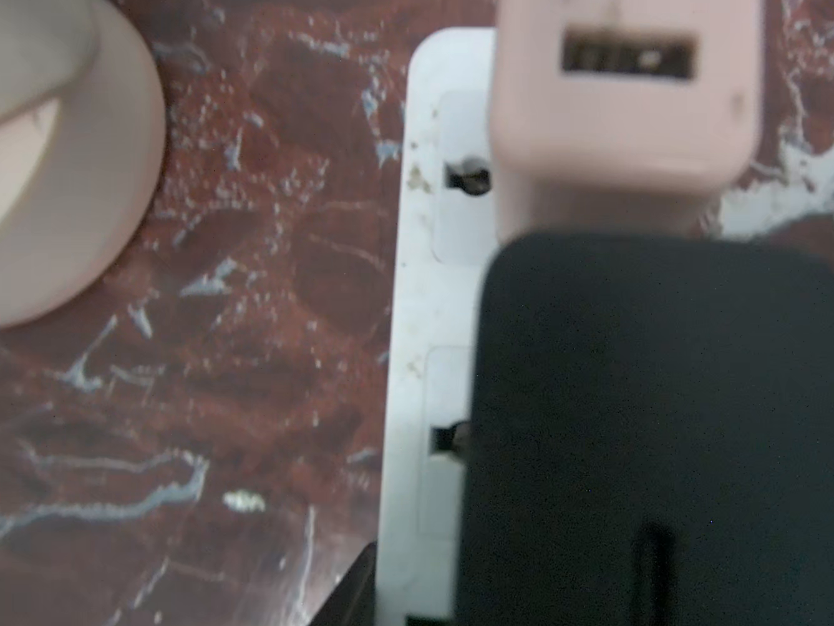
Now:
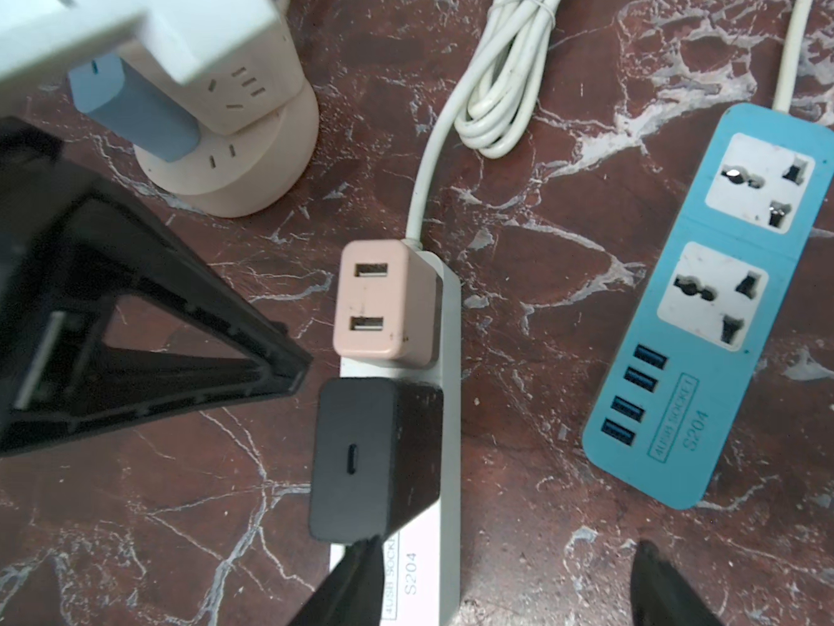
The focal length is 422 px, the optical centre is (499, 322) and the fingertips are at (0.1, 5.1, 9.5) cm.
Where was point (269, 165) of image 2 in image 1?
[43, 218]
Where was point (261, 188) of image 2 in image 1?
[38, 270]
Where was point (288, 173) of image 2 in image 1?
[100, 235]
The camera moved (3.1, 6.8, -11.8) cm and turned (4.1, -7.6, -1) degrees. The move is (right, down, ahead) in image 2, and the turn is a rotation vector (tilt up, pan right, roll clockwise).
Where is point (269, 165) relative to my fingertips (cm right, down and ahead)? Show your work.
In image 1: (43, 218)
Lens distortion: small
Corrected for the turn = (43, 218) rotated by (-4.1, 7.6, 1) degrees = (156, 253)
Disparity in x = 156 - 269 = -113 px
Pixels from centre = 156 - 499 = -343 px
Depth = (focal length * move right - pixels from centre * move ahead) / disparity = (422 * 3.1 - (-343) * (-11.8)) / (-113) = (1308.2 - 4047.4) / (-113) = -2739.2 / (-113) = 24.2 cm
Right of the camera: about -13.3 cm
Down from the camera: about -8.4 cm
From the fingertips = (right, down, depth) - fingertips = (-13.3, -8.4, 24.2) - (0.1, 5.1, 9.5) = (-13.4, -13.5, 14.7) cm
Is that point where the fingertips would close? no
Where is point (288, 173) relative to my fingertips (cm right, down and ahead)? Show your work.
In image 1: (100, 235)
Lens distortion: small
Corrected for the turn = (100, 235) rotated by (-4.1, 7.6, 1) degrees = (200, 268)
Disparity in y = 268 - 173 = 95 px
Pixels from centre = 268 - 322 = -54 px
Depth = (focal length * move down - pixels from centre * move ahead) / disparity = (422 * 6.8 - (-54) * (-11.8)) / 95 = (2869.6 - 637.2) / 95 = 2232.4 / 95 = 23.5 cm
Right of the camera: about -11.8 cm
Down from the camera: about -7.7 cm
From the fingertips = (right, down, depth) - fingertips = (-11.8, -7.7, 23.5) - (0.1, 5.1, 9.5) = (-11.9, -12.8, 14.0) cm
Is that point where the fingertips would close? no
